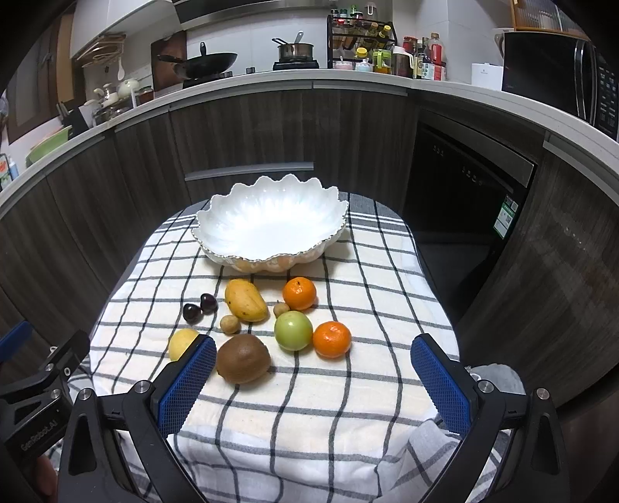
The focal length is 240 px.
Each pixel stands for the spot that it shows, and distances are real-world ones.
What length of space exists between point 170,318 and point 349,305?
0.277 m

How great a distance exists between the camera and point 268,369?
0.878 feet

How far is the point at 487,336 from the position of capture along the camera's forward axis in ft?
1.396

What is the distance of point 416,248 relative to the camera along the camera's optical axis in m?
0.439

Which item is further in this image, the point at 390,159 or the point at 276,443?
the point at 390,159

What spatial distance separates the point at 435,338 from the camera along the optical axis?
11.37 inches

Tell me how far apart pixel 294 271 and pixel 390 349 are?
197mm

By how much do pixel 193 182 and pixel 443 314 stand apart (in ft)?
3.494

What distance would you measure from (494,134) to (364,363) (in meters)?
0.523

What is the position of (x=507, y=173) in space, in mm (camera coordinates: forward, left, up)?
(333, -391, 187)

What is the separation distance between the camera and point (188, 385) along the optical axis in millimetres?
77

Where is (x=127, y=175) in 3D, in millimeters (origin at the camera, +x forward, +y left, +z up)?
(861, 932, 455)

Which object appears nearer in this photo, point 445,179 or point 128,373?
point 128,373

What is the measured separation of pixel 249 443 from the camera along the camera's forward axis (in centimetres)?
19.6

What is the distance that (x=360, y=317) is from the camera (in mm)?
322

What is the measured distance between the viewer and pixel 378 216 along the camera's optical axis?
510 millimetres

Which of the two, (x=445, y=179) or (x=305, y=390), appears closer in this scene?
(x=305, y=390)
